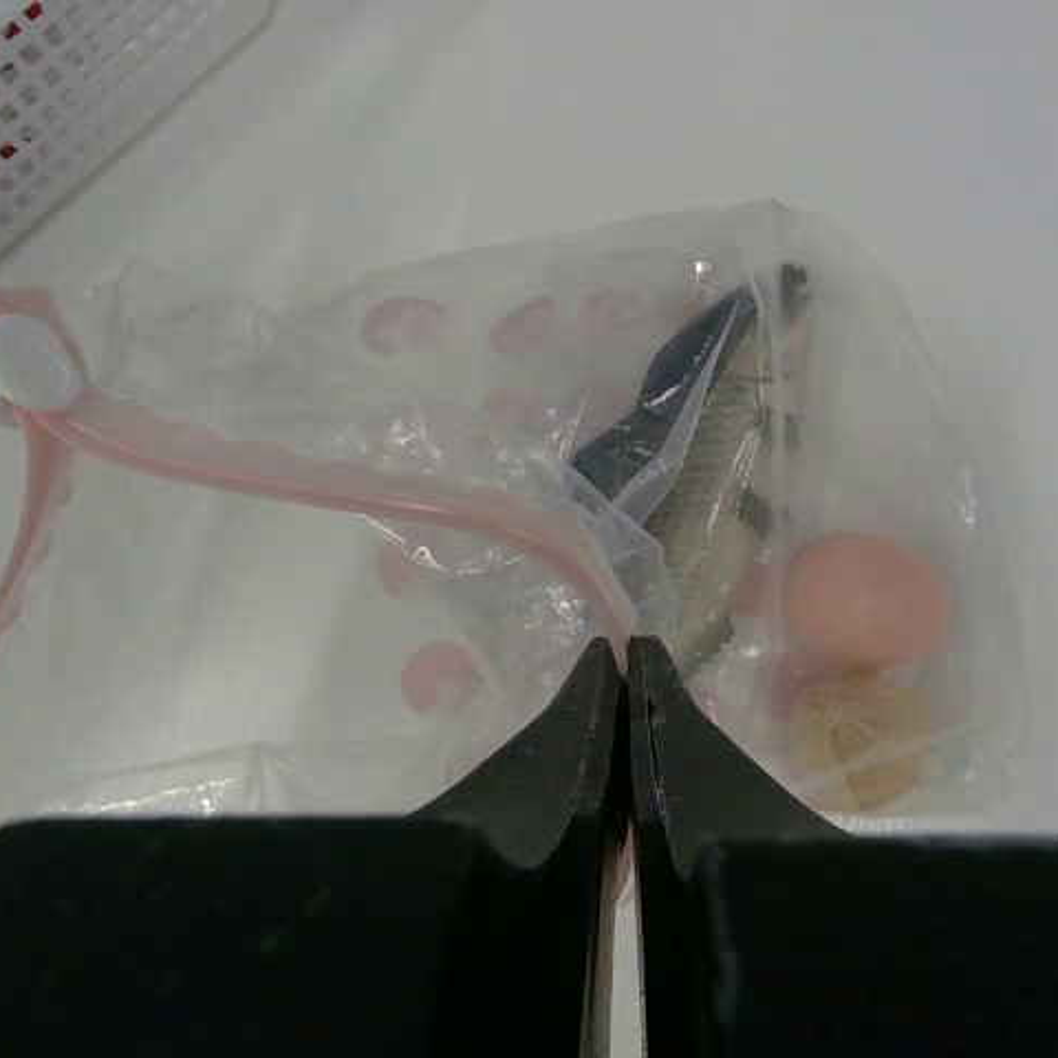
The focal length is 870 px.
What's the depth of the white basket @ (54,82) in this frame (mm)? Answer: 323
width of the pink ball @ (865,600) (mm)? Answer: 60
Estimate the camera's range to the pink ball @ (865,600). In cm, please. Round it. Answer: 32
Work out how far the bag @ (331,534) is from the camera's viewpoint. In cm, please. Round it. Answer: 34
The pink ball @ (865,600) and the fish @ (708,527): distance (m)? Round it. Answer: 0.06
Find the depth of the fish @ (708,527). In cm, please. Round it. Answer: 32
